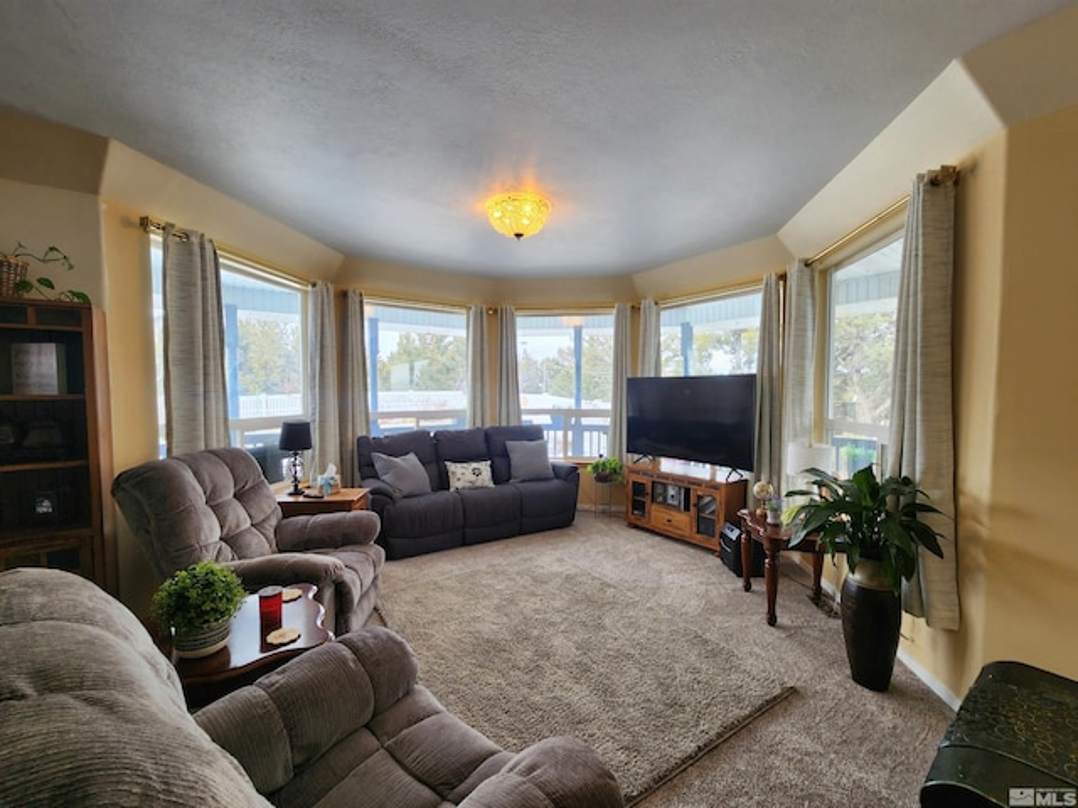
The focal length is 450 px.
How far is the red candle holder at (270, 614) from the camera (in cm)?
170.2
